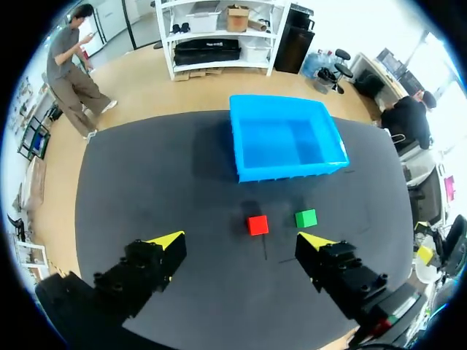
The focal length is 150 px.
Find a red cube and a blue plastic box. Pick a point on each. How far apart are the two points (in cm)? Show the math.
Red cube: at (257, 225), depth ≈ 24.2 cm
Blue plastic box: at (286, 141), depth ≈ 33.2 cm
Gap across the image ≈ 18.0 cm
Depth gap = 33.2 - 24.2 = 9.0 cm
Total distance = √(gap across the image² + depth gap²) = √(18.0² + 9.0²) = 20.1 cm
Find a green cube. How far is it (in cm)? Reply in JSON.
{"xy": [306, 217], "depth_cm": 25.4}
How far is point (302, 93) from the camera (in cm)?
145.4
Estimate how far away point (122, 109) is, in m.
1.204
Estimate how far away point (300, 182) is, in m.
0.306
